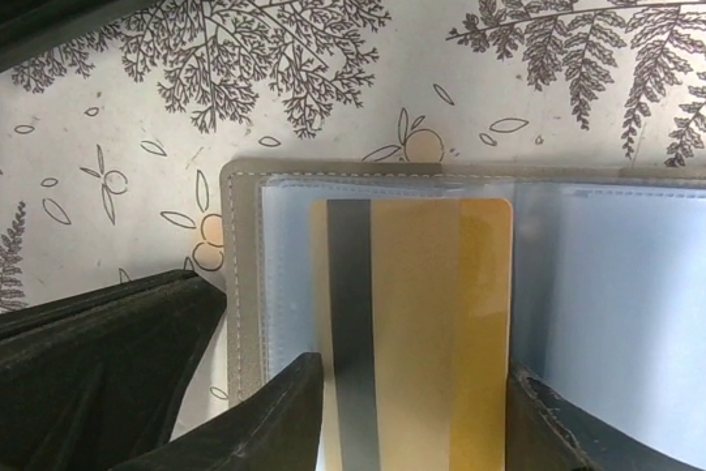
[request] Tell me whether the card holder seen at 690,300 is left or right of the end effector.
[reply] right
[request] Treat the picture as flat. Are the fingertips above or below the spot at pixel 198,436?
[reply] Above.
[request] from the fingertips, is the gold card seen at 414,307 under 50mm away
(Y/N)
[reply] Y.
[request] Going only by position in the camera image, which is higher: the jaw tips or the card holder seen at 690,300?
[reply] The card holder seen at 690,300.
